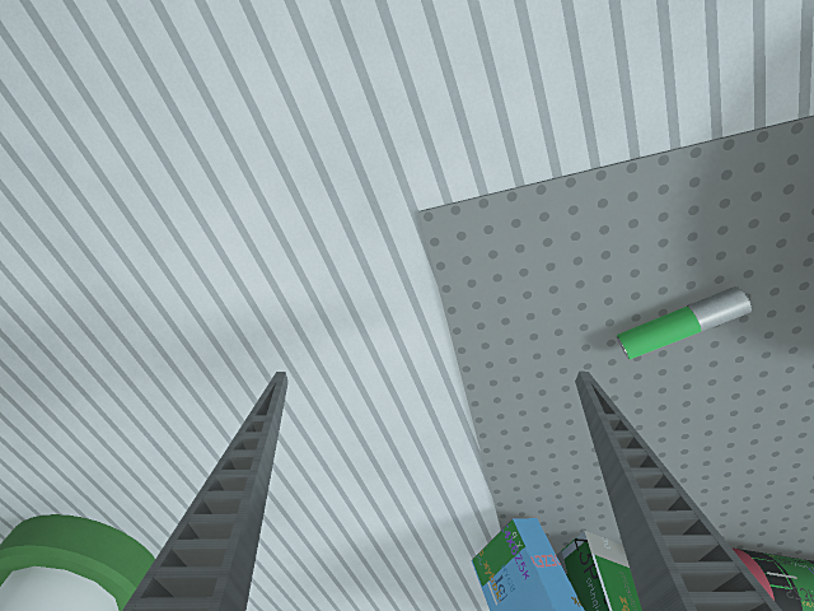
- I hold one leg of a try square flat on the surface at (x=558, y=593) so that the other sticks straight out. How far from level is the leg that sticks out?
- 0 deg
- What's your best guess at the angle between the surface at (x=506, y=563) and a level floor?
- 69 deg
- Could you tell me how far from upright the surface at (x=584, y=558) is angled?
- 0 deg
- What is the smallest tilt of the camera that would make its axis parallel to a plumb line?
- 29 deg
